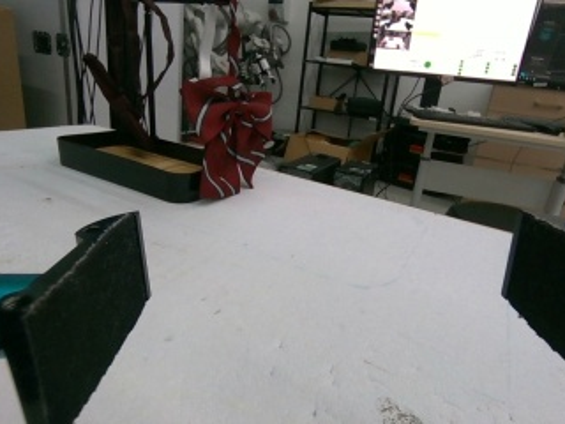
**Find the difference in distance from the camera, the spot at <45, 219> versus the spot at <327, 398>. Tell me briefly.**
About 135mm further away.

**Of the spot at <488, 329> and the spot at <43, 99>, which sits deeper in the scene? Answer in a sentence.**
The spot at <43, 99>, it's more distant.

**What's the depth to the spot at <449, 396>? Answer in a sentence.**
It's about 175mm away.

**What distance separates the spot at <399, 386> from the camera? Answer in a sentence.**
The spot at <399, 386> sits about 178mm away.

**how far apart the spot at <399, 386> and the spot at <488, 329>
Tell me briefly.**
About 84mm.

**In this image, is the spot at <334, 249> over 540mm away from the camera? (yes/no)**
No.

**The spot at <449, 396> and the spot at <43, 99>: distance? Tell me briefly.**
Somewhere around 2482mm.

